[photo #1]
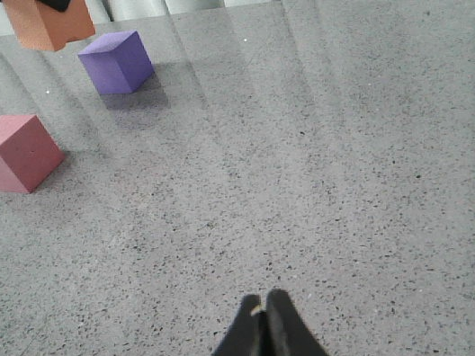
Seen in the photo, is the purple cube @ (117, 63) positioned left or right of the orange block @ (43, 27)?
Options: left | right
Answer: right
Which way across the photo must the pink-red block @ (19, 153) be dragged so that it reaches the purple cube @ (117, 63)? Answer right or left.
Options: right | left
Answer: right
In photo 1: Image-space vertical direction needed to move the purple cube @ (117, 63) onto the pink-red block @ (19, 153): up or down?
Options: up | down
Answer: down
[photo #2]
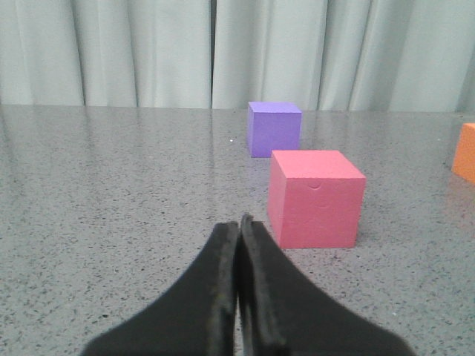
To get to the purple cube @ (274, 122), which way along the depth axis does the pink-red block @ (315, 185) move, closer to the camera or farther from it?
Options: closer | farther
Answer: farther
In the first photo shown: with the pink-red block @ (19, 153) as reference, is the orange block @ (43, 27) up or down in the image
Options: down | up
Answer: up
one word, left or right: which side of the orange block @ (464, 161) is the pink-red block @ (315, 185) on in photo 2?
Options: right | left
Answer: left
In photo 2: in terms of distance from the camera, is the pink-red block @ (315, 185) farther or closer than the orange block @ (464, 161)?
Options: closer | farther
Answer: closer
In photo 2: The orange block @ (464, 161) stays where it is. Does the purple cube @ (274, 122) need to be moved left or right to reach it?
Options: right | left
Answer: right
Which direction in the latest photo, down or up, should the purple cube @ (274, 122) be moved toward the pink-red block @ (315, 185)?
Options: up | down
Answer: down
